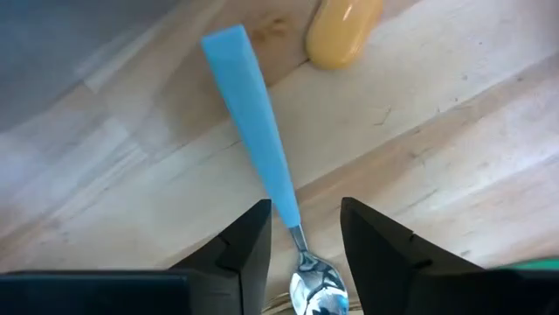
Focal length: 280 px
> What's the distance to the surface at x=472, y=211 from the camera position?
0.139 m
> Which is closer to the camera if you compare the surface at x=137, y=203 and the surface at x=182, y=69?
the surface at x=182, y=69
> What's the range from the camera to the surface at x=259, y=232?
0.077 m
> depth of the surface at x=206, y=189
0.130 m
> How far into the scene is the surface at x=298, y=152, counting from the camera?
0.122 m
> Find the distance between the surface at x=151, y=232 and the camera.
0.141 m
